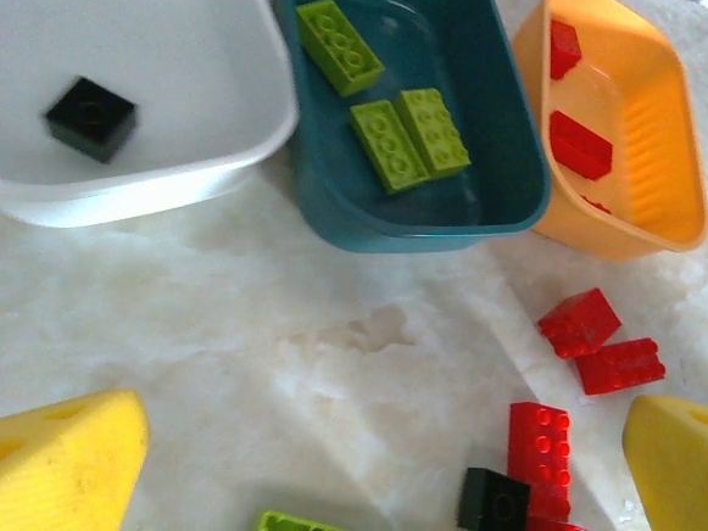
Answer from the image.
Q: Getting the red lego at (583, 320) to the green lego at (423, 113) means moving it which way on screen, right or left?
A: left
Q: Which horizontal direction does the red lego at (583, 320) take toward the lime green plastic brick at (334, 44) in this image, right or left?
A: left
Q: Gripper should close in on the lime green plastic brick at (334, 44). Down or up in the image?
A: up
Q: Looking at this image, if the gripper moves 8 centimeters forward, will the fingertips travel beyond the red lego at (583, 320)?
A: No.
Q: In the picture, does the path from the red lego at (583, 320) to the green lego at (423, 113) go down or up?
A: up
